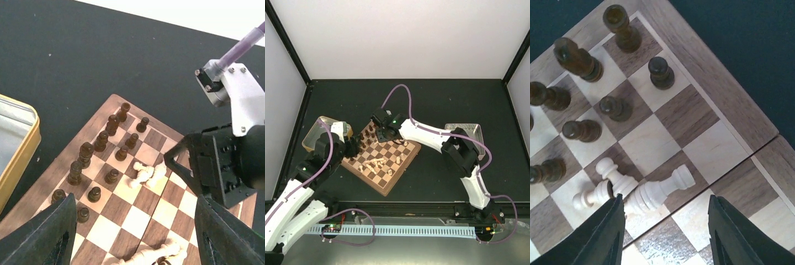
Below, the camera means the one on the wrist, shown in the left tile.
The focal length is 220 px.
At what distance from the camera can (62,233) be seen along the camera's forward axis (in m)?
0.080

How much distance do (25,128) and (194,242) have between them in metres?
0.275

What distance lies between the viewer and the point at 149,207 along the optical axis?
281 millimetres

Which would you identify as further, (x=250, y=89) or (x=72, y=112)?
(x=72, y=112)

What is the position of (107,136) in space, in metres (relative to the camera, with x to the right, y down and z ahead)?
(-0.032, 0.005, 0.274)

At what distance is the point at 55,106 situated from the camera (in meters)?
0.343

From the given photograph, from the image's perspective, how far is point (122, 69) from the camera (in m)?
0.429

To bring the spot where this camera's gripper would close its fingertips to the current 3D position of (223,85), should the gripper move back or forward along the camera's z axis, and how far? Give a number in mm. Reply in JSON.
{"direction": "forward", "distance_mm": 99}

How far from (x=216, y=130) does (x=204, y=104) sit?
0.933 ft

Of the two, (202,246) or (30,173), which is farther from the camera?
(30,173)

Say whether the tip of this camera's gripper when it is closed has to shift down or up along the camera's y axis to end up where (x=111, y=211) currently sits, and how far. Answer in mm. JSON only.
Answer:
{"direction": "down", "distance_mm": 63}

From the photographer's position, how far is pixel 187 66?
49.8 centimetres

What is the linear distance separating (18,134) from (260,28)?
0.302 metres

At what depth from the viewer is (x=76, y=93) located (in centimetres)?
36.8

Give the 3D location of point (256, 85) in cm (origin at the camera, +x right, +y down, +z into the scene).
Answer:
(11.7, -4.4, 20.1)

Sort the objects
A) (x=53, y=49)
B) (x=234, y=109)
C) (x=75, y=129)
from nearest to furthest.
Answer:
(x=234, y=109)
(x=75, y=129)
(x=53, y=49)

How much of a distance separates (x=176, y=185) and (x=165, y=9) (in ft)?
1.584

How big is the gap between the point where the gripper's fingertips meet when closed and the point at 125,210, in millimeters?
186

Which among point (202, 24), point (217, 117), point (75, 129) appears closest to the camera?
point (75, 129)

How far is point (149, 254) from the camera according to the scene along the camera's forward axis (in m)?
0.239

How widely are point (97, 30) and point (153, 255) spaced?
437mm

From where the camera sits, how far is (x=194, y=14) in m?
0.592

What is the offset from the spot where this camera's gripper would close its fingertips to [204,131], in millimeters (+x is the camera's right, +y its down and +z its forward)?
(64, -35, 103)

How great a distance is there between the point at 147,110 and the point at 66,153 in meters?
0.172

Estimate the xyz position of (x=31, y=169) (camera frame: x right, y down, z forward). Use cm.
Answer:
(-13.4, 4.8, 28.5)

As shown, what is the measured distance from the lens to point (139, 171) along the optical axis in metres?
0.289

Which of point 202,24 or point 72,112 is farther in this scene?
point 202,24
